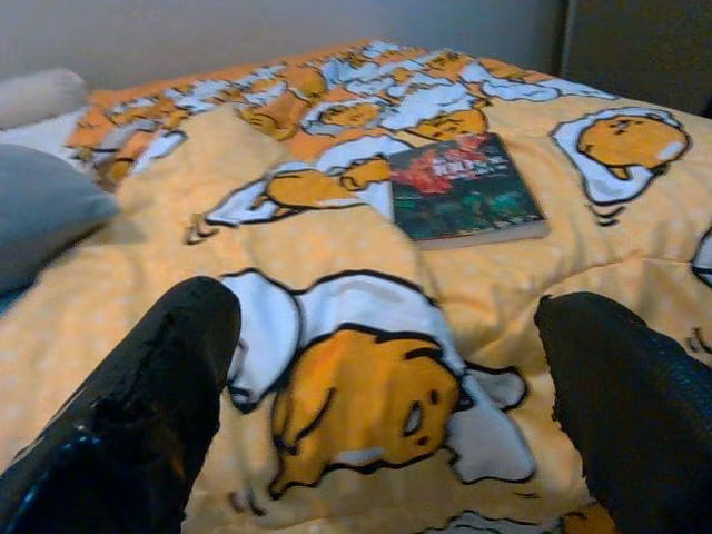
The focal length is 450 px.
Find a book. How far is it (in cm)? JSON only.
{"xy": [461, 194], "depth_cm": 47.3}
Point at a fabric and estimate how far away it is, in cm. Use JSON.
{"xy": [384, 336], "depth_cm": 32.1}
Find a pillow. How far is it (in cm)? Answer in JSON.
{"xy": [52, 203], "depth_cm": 41.7}
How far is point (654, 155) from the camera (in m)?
0.48
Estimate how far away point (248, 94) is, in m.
1.04
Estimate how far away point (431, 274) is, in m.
0.38
